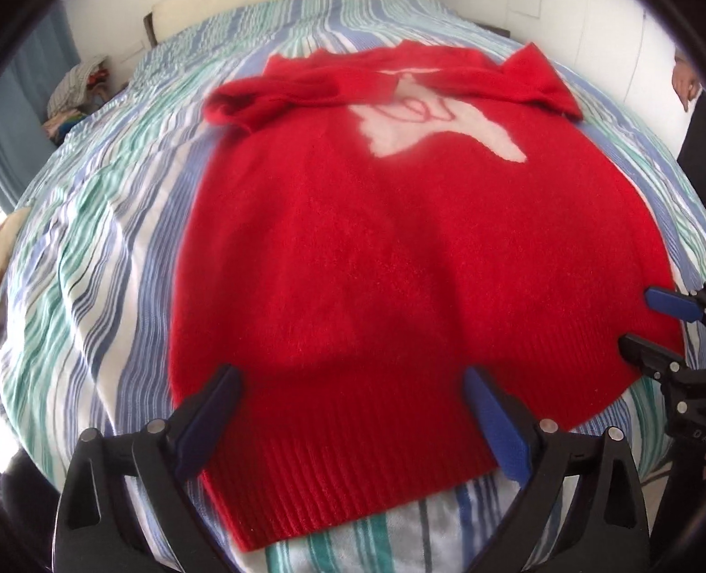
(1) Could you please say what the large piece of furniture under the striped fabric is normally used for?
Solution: It is normally used for sleeping or resting on.
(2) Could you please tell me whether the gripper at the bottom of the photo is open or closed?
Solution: It is open.
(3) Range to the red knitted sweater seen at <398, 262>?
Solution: Approximately 4 in.
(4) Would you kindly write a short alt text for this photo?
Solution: Red sweater laid on a striped bedspread
